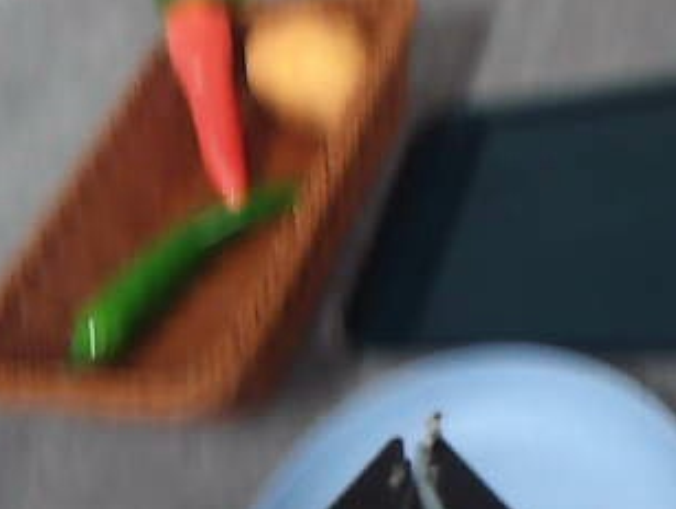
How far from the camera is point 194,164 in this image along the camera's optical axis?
0.620m

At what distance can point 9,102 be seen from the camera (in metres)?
0.844

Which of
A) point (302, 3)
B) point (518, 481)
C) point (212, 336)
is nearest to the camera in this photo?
point (518, 481)

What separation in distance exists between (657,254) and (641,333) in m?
0.039

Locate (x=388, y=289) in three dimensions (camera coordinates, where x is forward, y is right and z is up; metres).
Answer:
(0.482, 0.025, -0.017)

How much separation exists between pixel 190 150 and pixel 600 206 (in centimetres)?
27.7

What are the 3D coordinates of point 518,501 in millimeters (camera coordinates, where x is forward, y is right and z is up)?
(381, 70, -96)

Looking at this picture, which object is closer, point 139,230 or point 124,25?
point 139,230

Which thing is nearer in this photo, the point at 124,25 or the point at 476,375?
the point at 476,375

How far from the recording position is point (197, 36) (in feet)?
1.889

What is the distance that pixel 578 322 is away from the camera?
411mm

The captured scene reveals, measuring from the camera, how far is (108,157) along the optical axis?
1.917 feet

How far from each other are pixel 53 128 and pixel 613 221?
19.06 inches

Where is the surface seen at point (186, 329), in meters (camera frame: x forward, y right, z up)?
(0.530, -0.080, -0.040)

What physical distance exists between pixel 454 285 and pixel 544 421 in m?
0.094

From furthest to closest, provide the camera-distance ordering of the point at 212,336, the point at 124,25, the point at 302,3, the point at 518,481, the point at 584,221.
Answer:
the point at 124,25, the point at 302,3, the point at 212,336, the point at 584,221, the point at 518,481

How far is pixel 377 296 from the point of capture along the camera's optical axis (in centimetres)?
48.3

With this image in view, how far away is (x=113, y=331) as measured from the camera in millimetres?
513

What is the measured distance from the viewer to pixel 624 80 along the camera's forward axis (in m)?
0.488

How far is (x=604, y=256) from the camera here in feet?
1.395

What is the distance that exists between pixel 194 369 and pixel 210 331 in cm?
2.2

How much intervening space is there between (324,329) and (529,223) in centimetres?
11.4
